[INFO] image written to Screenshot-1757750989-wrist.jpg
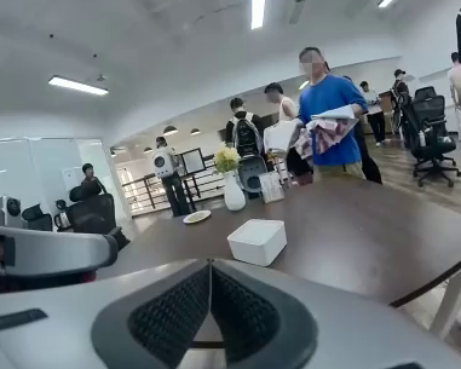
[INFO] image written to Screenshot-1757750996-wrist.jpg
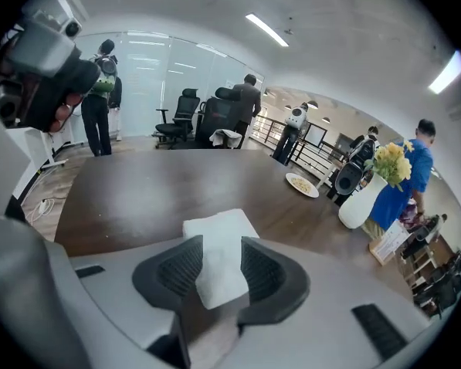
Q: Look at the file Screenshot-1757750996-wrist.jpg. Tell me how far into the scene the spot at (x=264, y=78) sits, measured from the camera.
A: 3.10 meters
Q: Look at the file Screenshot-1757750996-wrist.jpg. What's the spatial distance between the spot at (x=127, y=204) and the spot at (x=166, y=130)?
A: 1.91 meters
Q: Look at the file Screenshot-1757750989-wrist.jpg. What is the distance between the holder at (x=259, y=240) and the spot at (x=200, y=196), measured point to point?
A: 3.96 meters
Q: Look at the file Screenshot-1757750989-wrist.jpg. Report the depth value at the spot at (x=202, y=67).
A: 3.43 meters
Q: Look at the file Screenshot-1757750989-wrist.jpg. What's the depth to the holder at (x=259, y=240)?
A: 0.46 meters
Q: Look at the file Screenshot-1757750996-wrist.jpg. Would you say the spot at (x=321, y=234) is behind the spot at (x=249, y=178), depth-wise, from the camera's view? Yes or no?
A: no
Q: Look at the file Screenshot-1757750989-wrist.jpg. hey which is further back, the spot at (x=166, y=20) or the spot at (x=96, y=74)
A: the spot at (x=96, y=74)
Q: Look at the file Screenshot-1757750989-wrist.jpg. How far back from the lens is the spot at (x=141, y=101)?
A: 3.75 meters
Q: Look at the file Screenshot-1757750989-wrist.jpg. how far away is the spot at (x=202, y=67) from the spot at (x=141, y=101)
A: 1.66 meters
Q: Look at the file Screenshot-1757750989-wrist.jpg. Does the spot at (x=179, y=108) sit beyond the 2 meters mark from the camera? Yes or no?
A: yes
